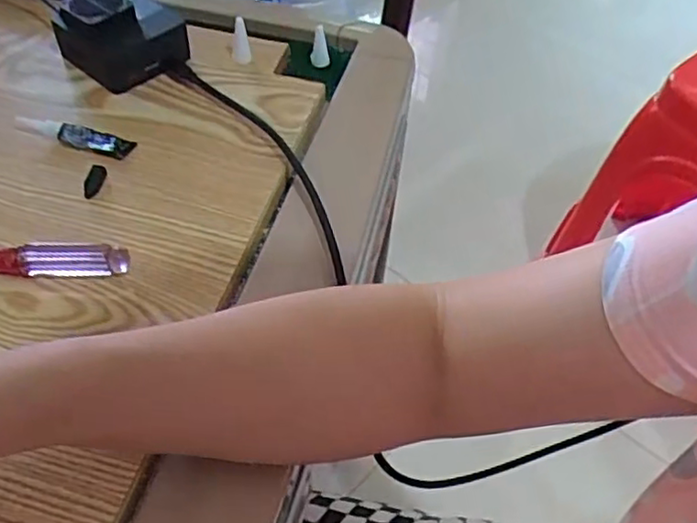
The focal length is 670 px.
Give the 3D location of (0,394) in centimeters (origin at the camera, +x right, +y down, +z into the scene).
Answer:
(-13.0, 5.0, 24.6)

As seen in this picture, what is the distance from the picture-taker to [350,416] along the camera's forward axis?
11.72 inches

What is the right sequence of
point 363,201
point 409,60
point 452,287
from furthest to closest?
point 363,201 → point 409,60 → point 452,287

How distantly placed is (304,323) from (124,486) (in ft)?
0.37

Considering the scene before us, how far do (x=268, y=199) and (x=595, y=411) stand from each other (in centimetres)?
22.9

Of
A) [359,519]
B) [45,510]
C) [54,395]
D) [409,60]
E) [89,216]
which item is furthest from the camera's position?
[409,60]

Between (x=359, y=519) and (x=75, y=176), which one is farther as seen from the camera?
(x=359, y=519)

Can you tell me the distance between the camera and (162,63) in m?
0.49

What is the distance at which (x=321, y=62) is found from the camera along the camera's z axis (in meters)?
0.56

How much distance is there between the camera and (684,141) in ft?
3.74

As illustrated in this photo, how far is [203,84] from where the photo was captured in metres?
0.49

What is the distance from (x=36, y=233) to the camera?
0.40 m

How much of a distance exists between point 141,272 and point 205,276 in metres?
0.04

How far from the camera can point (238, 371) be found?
282 mm

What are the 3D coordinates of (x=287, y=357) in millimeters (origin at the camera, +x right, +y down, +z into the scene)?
(-26, 41, 289)

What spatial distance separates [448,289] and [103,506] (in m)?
0.19

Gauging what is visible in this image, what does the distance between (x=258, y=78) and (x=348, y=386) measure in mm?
300

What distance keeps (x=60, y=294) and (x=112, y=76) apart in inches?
7.56

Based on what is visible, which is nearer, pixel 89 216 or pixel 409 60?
pixel 89 216

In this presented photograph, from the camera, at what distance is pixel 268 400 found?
286mm

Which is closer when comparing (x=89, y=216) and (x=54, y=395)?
(x=54, y=395)

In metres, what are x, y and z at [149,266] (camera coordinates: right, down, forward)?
(-0.116, 0.003, 0.389)

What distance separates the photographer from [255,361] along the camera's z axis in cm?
28.5
